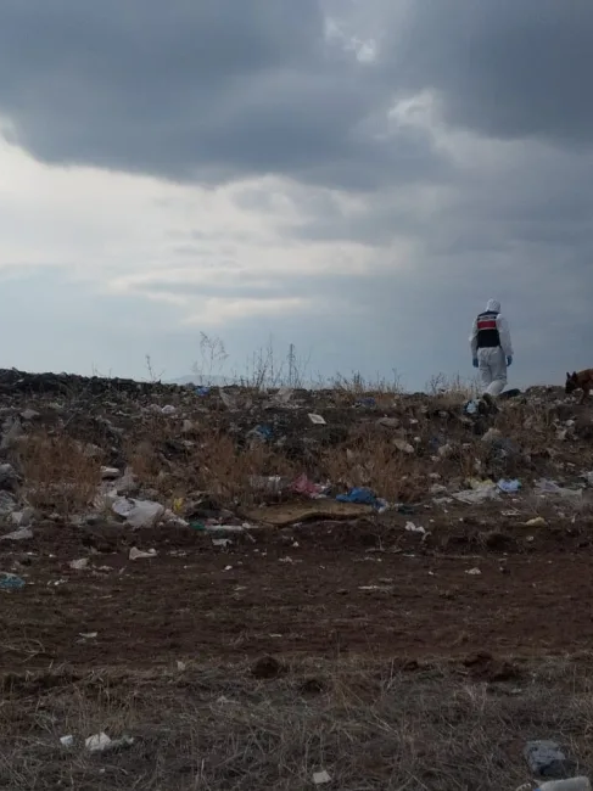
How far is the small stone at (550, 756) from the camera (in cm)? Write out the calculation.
Endpoints: (526, 761), (571, 761)
Actual span ≈ 12.8 cm
Apparent span = 571 − 526 = 45 px
Focal length ≈ 960 px
Depth = focal length × actual span ÷ apparent span = 960 × 12.8 ÷ 45 = 273.1 cm
